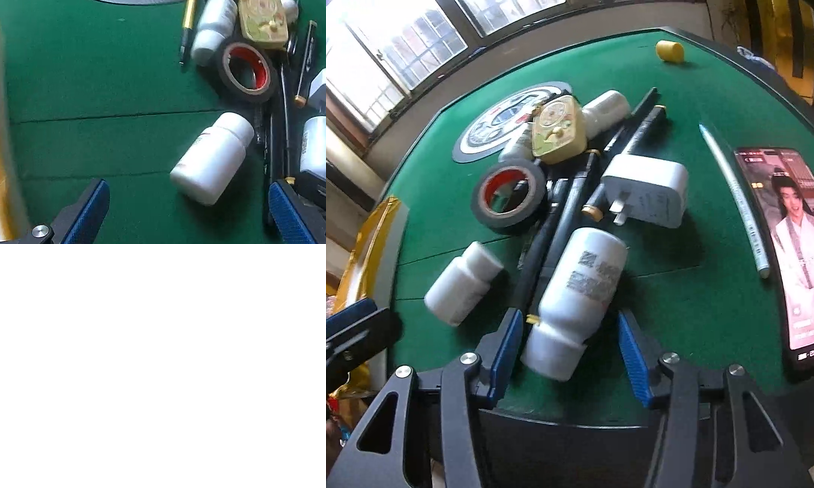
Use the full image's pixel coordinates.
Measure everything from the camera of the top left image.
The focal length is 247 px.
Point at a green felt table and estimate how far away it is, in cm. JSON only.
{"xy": [97, 63], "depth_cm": 20.4}
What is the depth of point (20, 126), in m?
0.17
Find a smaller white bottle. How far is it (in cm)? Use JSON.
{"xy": [213, 159], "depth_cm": 15.4}
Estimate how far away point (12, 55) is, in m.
0.20
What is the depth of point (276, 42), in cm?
21.0
